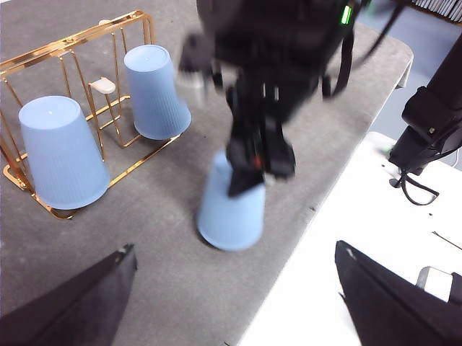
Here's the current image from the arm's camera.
> What left-right and up-down translation of the end effector aligns it with the gold cupholder at <72, 43>, leaving depth alone (inches)?
Left 7.2 in, then up 3.1 in
> hmm, the white-tipped peg at <104, 84>... left of my hand or right?
Left
> How far would the fingers have to move in a straight line to touch the held cup at <229, 209> (inches)?
9.0 in
> How far forward is the gold cupholder at <72, 43>, measured from the fingertips along where the gripper points (inches)?
11.2 in
> How far ahead along the tool axis is the white-tipped peg at <104, 84> from the TCP (inches)?
11.0 in
